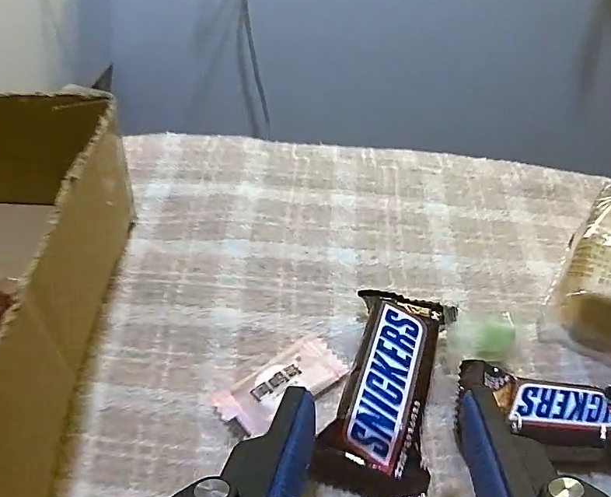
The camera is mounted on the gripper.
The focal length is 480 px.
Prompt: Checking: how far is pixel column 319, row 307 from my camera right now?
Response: ~19.4 cm.

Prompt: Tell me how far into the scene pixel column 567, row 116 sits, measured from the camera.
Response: ~65.2 cm.

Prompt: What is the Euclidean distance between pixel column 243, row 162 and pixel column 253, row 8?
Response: ~42.7 cm.

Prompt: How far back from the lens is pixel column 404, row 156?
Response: ~27.7 cm.

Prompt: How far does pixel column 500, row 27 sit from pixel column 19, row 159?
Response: ~60.2 cm.

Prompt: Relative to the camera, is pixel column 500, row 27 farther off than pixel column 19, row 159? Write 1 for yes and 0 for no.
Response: 1

